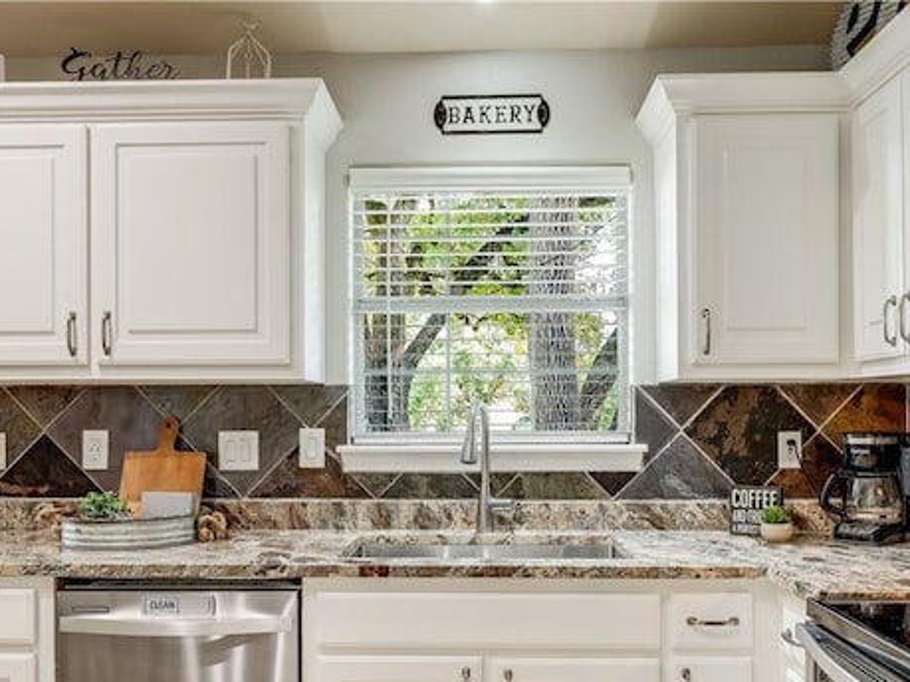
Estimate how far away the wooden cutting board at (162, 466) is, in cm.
257.2
